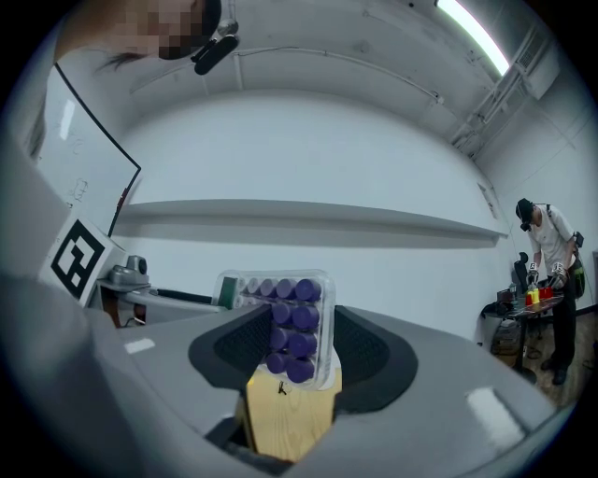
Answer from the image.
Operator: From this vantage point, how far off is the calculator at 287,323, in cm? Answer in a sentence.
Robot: Seen from the camera, the calculator at 287,323 lies at a depth of 9.1 cm.
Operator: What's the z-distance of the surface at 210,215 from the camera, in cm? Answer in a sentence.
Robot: As far as I can tell, the surface at 210,215 is 67.7 cm from the camera.
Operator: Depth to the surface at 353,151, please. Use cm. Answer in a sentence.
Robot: From the lens, the surface at 353,151 is about 76.6 cm away.
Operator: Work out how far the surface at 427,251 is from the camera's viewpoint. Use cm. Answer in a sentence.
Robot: From where the picture was taken, the surface at 427,251 is about 75.6 cm away.
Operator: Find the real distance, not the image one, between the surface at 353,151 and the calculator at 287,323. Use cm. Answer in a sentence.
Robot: The distance separating the surface at 353,151 and the calculator at 287,323 is roughly 94.6 cm.
